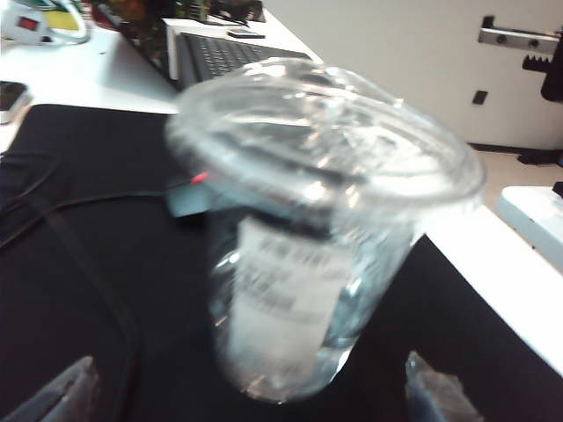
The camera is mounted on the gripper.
[request] Where does the cup seen at x=308, y=237 sit, left or right, with respect to the gripper? Format: JSON
[reply] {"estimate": "right"}
[request] Before approaching the white label sticker seen at x=281, y=281, how far must I move horizontally and vertically to be lined up (centimetres)? Format: JSON Positive means right and down.
[reply] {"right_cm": 0.7, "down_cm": -0.4}
[request] Identify whether the end effector should move up or down in the wrist image to point at the cup seen at x=308, y=237. Format: JSON
[reply] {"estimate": "up"}
